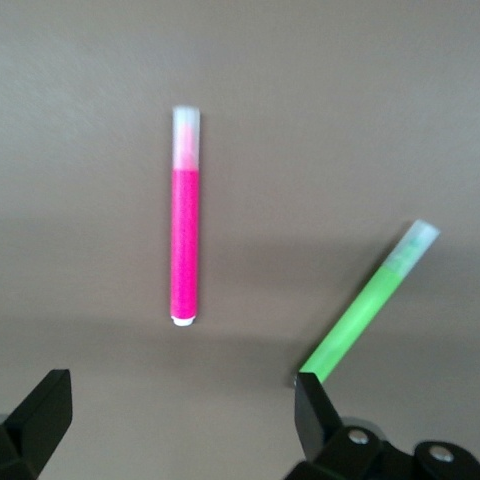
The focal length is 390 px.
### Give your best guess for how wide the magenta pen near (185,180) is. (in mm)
16

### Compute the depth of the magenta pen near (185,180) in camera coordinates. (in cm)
23.6

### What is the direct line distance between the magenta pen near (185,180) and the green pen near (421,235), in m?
0.149

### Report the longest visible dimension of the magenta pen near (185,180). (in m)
0.137

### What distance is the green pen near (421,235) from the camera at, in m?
0.237

